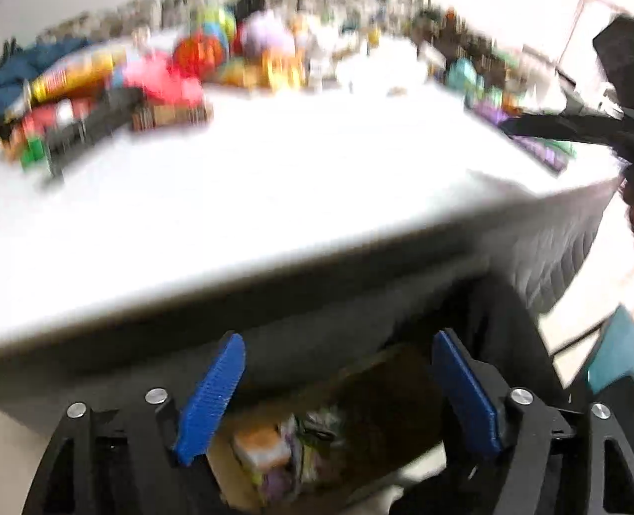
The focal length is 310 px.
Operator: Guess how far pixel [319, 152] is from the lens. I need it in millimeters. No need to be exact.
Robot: 214 millimetres.
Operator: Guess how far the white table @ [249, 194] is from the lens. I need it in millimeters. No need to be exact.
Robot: 173 millimetres.
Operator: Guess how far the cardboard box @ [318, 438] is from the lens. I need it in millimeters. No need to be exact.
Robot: 606 millimetres.
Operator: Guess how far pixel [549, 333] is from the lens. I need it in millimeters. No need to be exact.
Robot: 978 millimetres.
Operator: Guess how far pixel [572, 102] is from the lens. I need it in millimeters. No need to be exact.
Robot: 428 millimetres.
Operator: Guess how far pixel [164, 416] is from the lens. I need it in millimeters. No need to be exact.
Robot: 68 millimetres.
